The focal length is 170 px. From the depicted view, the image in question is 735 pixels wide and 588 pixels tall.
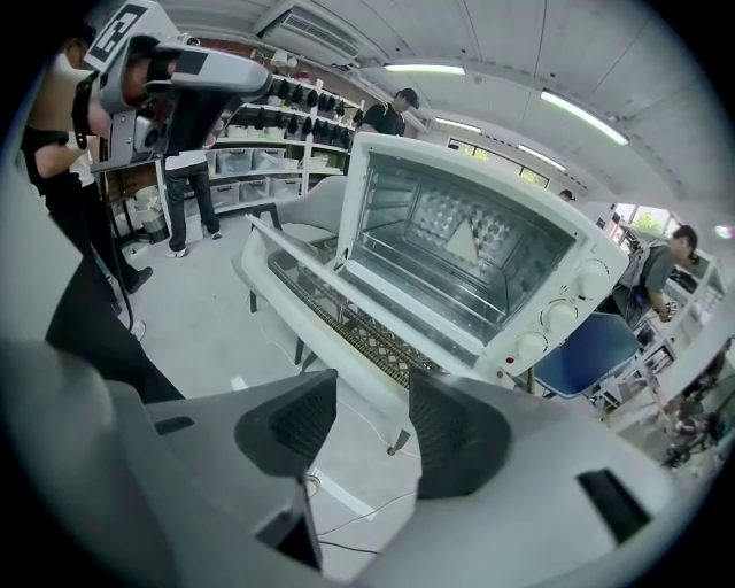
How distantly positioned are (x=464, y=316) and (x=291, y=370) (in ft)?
2.852

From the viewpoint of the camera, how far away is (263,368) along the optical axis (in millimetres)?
784

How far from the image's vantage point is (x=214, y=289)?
1.062 m

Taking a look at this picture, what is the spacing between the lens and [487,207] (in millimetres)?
357

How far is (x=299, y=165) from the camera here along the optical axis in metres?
2.419

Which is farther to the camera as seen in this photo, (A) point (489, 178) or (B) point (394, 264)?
(B) point (394, 264)

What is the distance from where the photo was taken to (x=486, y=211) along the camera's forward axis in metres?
0.364

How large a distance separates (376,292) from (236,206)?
2.725 metres

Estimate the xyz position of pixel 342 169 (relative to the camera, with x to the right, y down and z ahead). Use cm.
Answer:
(-56.2, -243.1, 315.8)

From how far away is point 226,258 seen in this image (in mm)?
1354

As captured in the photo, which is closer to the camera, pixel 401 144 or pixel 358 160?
pixel 401 144

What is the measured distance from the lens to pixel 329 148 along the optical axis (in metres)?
2.593

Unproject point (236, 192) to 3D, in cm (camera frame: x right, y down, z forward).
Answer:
(-182.8, -129.6, 184.5)

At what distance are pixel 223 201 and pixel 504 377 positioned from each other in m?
2.982

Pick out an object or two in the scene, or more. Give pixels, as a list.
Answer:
- knobs (562, 314)

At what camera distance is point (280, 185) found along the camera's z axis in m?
2.360

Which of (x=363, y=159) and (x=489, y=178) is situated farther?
(x=363, y=159)

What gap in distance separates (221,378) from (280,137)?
9.584 ft
